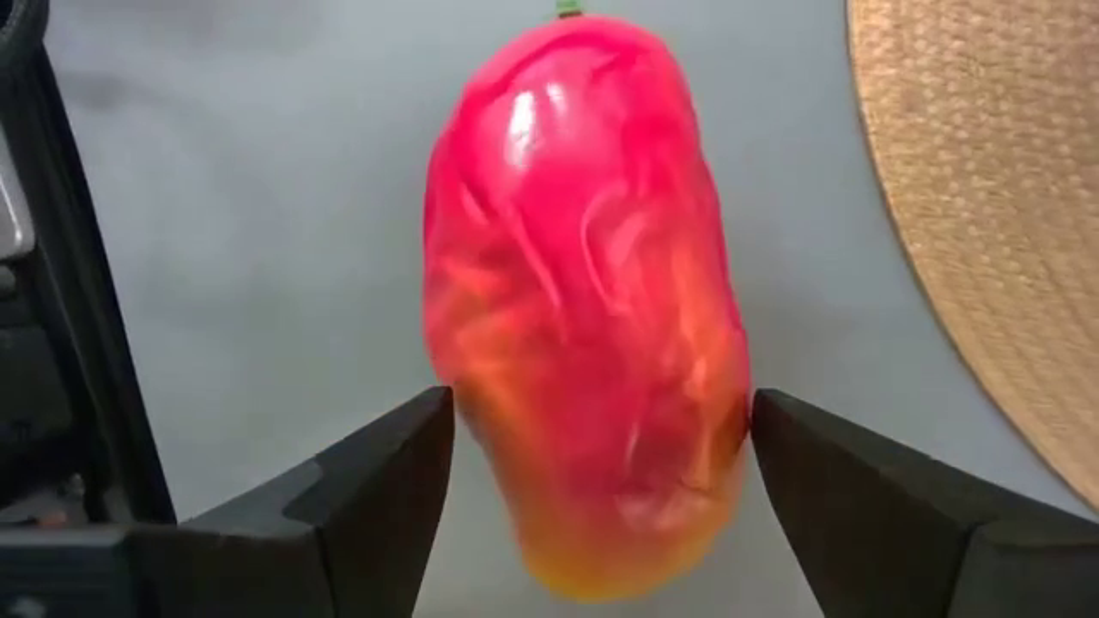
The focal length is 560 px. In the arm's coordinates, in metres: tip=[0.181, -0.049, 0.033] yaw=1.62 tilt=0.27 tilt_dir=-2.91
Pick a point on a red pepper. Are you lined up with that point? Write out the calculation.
Red pepper: at (588, 309)
Where the gripper would land: (605, 411)
Error right in the picture ≈ -0.004 m
Error up in the picture ≈ 0.021 m
Picture right, in the arm's axes = (cos(yaw), sin(yaw)) = (cos(1.62), sin(1.62)) = (-0.049, 0.999)
Picture up, in the arm's axes = (-sin(yaw), cos(yaw)) = (-0.999, -0.049)
Move = error right · picture right + error up · picture up = -0.004 · (-0.049, 0.999) + 0.021 · (-0.999, -0.049) = (-0.021, -0.005) m
New position = tip + move = (0.181, -0.049) + (-0.021, -0.005) = (0.160, -0.054) m
Distance to move = √((-0.021)² + (-0.005)²) = 0.022 m
Lined up (within 0.02 m)? 0.022 ≥ 0.02, so no
